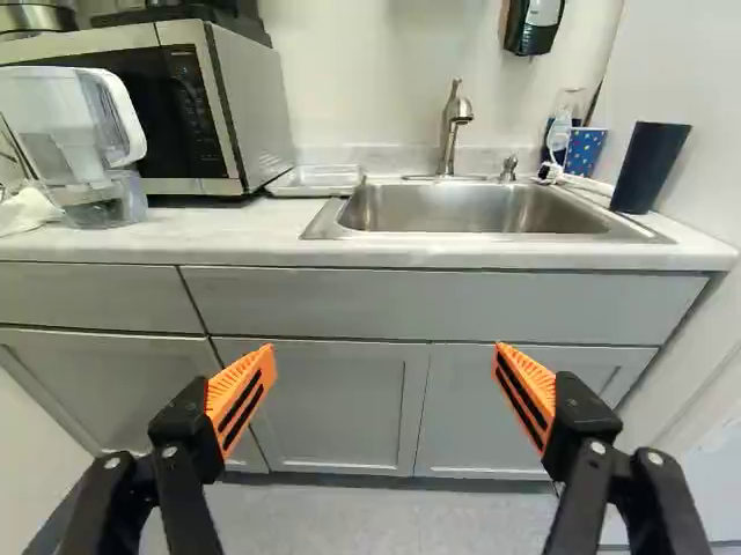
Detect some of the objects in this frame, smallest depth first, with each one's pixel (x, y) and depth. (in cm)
1. dark blue cup: [653, 149], 50.1 cm
2. stainless steel microwave: [210, 102], 51.2 cm
3. metal faucet: [457, 111], 60.4 cm
4. black soap dispenser: [532, 28], 68.0 cm
5. blue polka dot cup: [585, 143], 73.7 cm
6. white plastic tray: [303, 180], 82.3 cm
7. stainless steel sink: [449, 209], 86.0 cm

